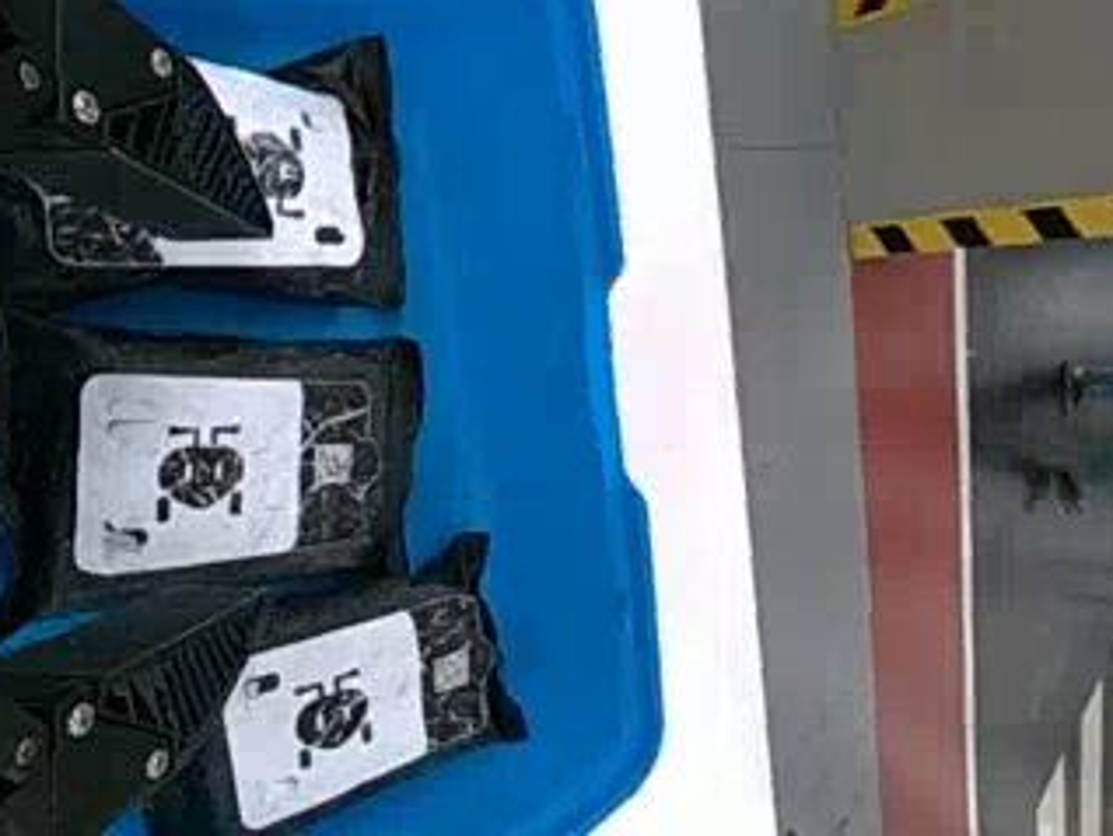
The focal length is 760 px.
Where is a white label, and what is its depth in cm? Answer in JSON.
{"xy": [190, 442], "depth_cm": 21.7}
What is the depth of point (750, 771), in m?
0.510
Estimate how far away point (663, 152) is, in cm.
40.7
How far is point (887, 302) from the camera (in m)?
2.438
